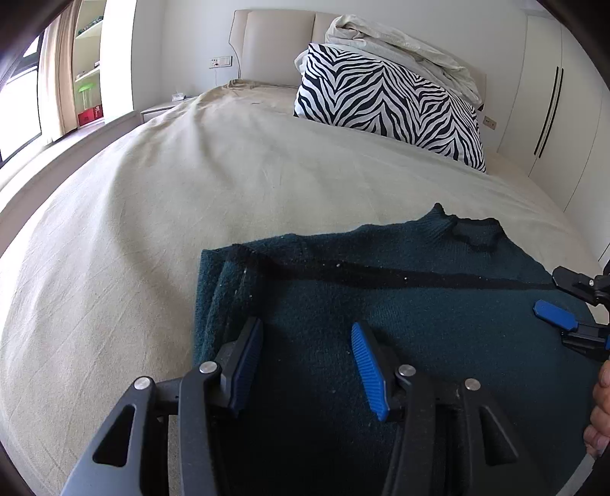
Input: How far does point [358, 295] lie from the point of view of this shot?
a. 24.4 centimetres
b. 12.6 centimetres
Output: b. 12.6 centimetres
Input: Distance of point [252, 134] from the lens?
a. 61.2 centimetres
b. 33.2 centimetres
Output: b. 33.2 centimetres
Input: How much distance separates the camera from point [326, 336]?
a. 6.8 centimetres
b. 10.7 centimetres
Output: b. 10.7 centimetres
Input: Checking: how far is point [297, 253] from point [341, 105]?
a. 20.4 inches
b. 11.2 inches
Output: a. 20.4 inches
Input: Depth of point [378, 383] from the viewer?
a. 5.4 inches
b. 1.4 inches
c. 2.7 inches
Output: c. 2.7 inches
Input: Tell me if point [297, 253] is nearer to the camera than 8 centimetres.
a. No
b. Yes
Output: a. No
